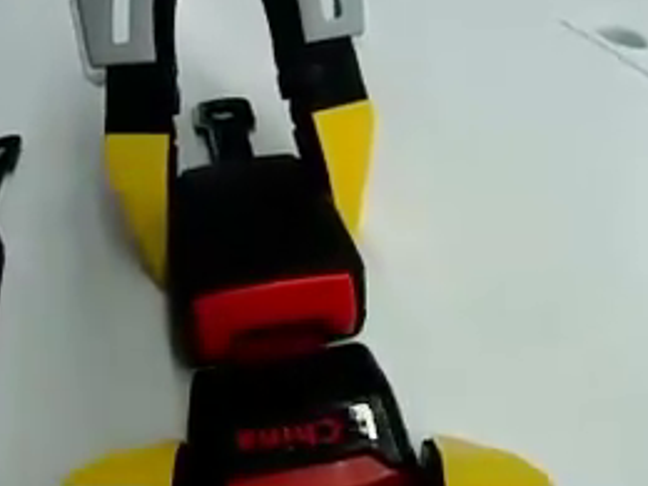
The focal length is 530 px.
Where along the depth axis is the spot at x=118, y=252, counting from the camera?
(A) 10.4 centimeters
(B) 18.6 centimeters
(B) 18.6 centimeters

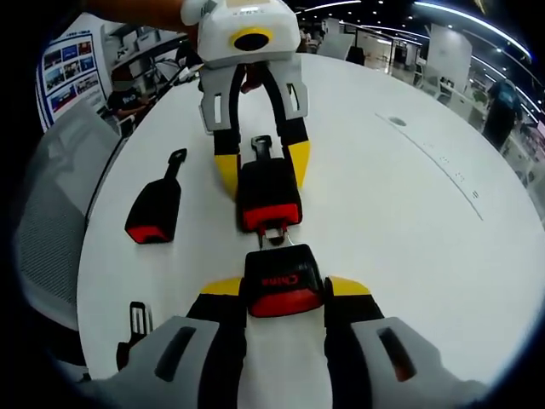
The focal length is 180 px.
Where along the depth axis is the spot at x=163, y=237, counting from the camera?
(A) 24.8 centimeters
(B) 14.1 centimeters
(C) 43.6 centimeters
(B) 14.1 centimeters

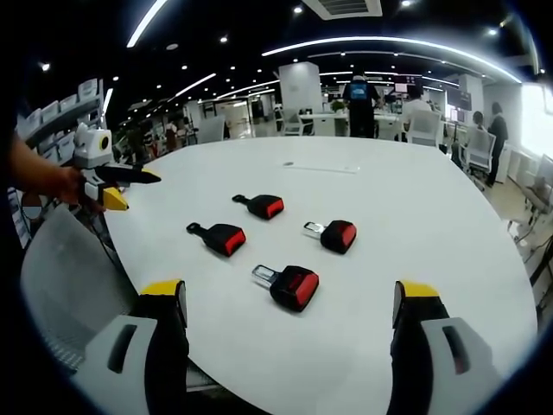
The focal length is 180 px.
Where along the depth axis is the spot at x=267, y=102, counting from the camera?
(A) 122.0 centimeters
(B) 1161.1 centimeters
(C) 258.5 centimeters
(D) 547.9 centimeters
(D) 547.9 centimeters

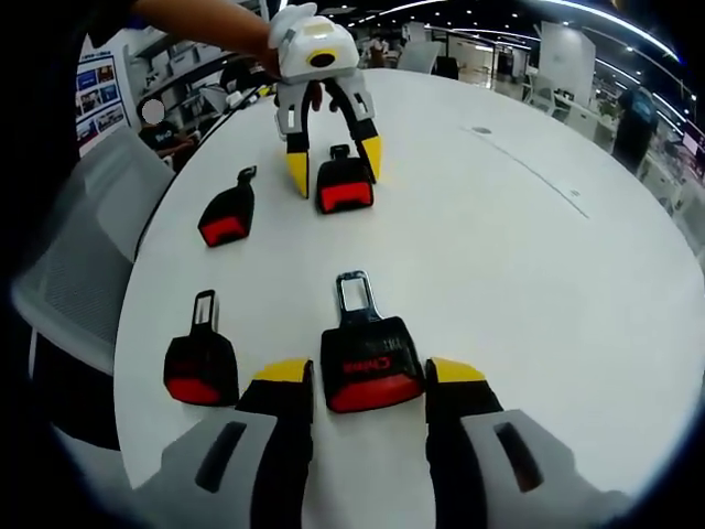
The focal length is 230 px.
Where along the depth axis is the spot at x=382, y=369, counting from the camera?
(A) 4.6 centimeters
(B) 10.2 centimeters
(B) 10.2 centimeters

